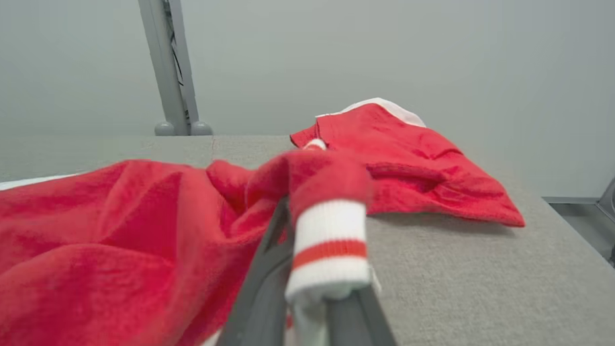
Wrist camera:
Check whether the distance from the camera to the point at (242, 8) is below 80 centimeters. Return a boolean. Answer: True
What is the Euclidean distance between the garment at (50, 267) and the cuff at (327, 244)? Roughly is fine. Reply in plain English. Answer: Going straight from the garment at (50, 267) to the cuff at (327, 244) covers 12 centimeters.
How far is the garment at (50, 267) from me, looking through this camera? Roughly is fine. Reply in plain English. Answer: From the viewpoint of this photo, the garment at (50, 267) is 12 centimeters away.
Estimate the distance from the camera to the point at (448, 19). Roughly is fine. Reply in plain English. Answer: From where the picture was taken, the point at (448, 19) is about 56 centimeters away.
Which object has the greater depth, the point at (266, 103) or the cuff at (327, 244)? Reply in plain English. Answer: Of the two, the point at (266, 103) and the cuff at (327, 244), the farther is the point at (266, 103).
Let me know the depth of the point at (139, 275). Roughly is fine. Reply in plain English. Answer: From where the picture was taken, the point at (139, 275) is about 14 centimeters away.
